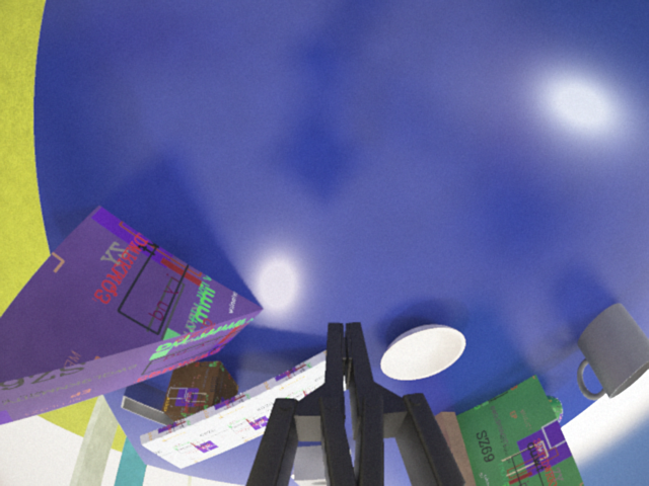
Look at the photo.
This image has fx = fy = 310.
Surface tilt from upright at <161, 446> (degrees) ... 63°
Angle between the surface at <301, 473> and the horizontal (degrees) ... 90°
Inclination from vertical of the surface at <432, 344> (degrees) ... 89°
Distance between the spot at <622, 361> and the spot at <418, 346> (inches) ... 11 inches
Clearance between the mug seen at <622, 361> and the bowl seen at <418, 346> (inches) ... 9 inches
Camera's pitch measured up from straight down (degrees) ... 34°
